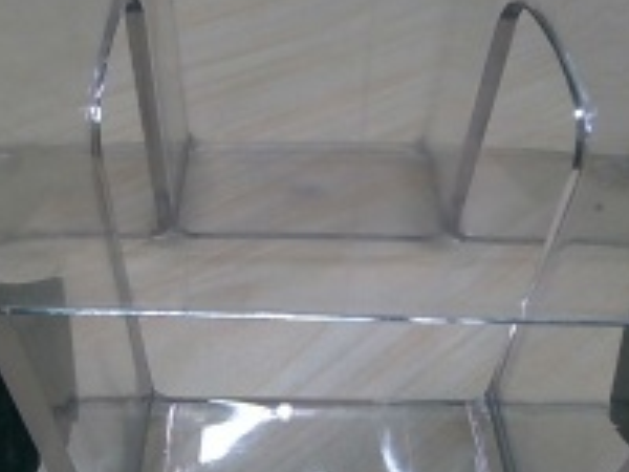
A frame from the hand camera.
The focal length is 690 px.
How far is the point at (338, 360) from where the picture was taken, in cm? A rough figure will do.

17 cm

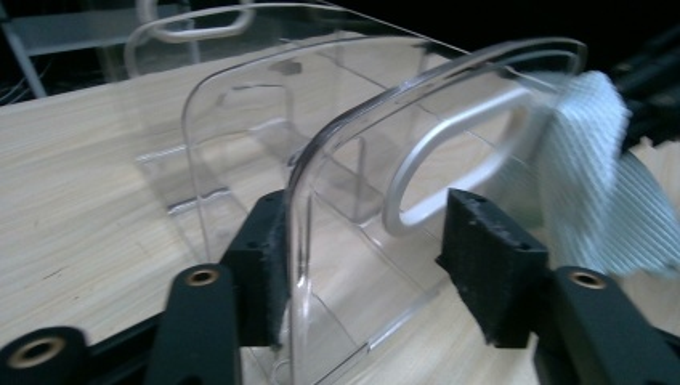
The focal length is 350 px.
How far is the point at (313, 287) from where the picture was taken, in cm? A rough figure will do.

21 cm

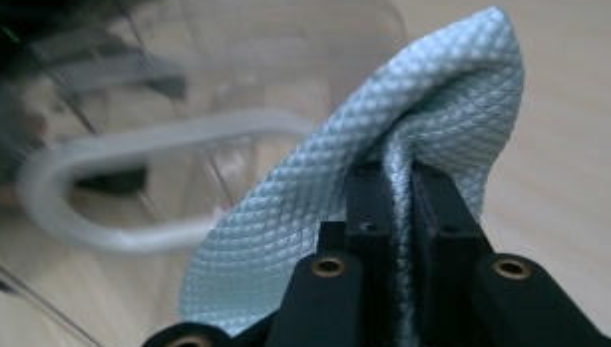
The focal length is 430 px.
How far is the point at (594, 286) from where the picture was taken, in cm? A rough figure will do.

19 cm

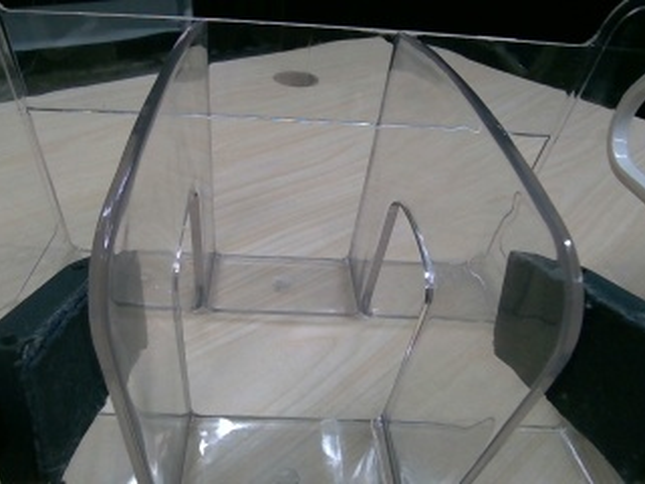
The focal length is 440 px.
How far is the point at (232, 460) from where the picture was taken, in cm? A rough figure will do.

16 cm

